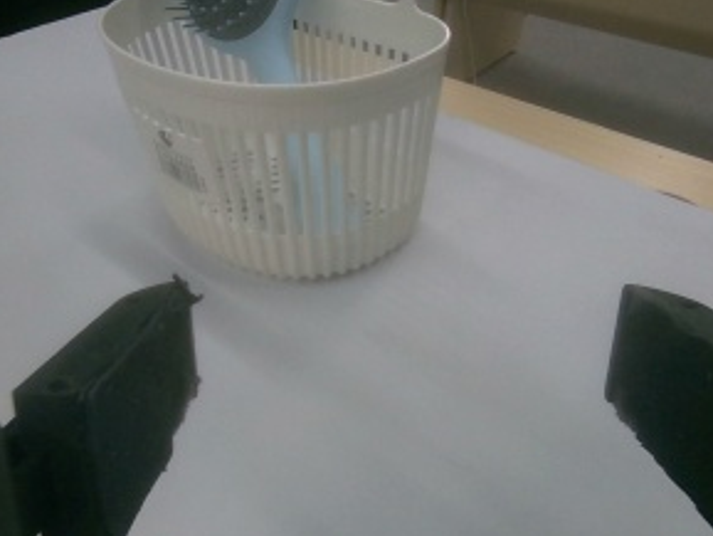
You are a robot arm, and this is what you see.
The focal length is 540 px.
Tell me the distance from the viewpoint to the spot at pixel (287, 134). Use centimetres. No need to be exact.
Around 20 centimetres.
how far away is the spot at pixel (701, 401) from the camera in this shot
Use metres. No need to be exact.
I'd say 0.08 metres.
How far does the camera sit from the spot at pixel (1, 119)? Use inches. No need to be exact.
Maybe 15 inches.
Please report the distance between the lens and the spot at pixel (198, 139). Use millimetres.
It's roughly 213 millimetres from the lens.
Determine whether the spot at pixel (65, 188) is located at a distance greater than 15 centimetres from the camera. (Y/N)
Y
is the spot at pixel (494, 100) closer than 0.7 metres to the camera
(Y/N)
Y
